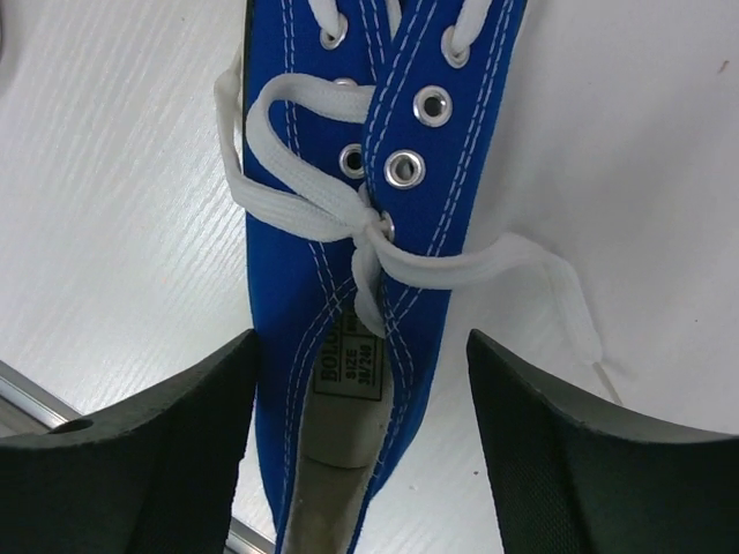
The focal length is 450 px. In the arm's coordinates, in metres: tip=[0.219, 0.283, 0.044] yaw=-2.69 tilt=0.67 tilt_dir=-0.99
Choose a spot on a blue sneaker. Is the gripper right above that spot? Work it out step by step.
Blue sneaker: at (373, 97)
Where the gripper would land: (365, 330)
Offset right in the picture: about 0.006 m
Offset up in the picture: about 0.072 m
Picture right, in the arm's axes = (cos(yaw), sin(yaw)) = (cos(-2.69), sin(-2.69)) = (-0.900, -0.436)
Picture up, in the arm's axes = (-sin(yaw), cos(yaw)) = (0.436, -0.900)
Move = offset right * picture right + offset up * picture up = 0.006 * (-0.900, -0.436) + 0.072 * (0.436, -0.900) = (0.026, -0.067) m
Target = tip + move = (0.219, 0.283) + (0.026, -0.067) = (0.245, 0.216) m
Length of the move = sqrt(0.026^2 + (-0.067)^2) = 0.072 m
Lined up (within 0.02 m)? 0.072 >= 0.02, so no
